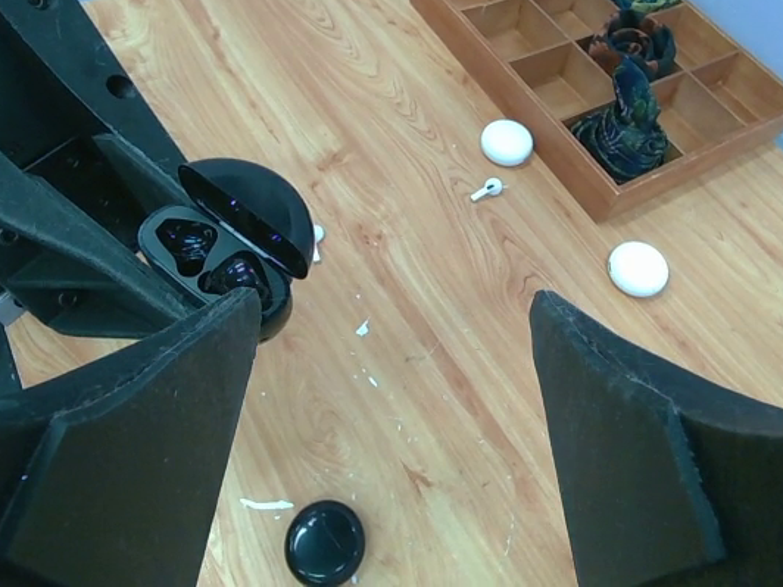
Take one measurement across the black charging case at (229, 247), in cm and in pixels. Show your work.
Physical span ≈ 4.1 cm
Opposite edges: (197, 301), (274, 172)
Span in the image = √((274 - 197)² + (301 - 172)²) = 150 px
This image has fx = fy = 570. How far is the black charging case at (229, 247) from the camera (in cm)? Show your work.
Distance from the camera = focal length · physical span / span in the image = 570 · 4.1 / 150 = 15.6 cm
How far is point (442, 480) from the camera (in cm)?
38.9
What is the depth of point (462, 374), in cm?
43.1
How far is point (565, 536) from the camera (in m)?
0.377
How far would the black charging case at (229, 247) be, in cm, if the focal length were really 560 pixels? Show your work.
Distance from the camera = focal length · physical span / span in the image = 560 · 4.1 / 150 = 15.3 cm
